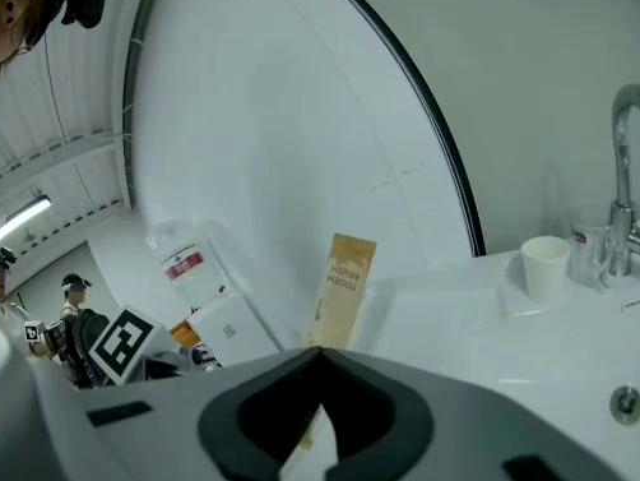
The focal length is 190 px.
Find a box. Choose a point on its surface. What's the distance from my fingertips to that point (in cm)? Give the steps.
Where the fingertips would meet: at (319, 346), depth ≈ 10.7 cm
Box: at (344, 288), depth ≈ 19.3 cm
Ahead = object depth - fingertip depth = 19.3 - 10.7 = 8.6 cm
Right of the fingertips ≈ 2.0 cm
Down from the fingertips ≈ -1.9 cm
Straight-line distance = √(ahead² + right² + down²) = √(8.6² + 2.0² + (-1.9)²) = 9.0 cm
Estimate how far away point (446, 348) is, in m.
0.254
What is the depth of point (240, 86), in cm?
40.9
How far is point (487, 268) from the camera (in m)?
0.294
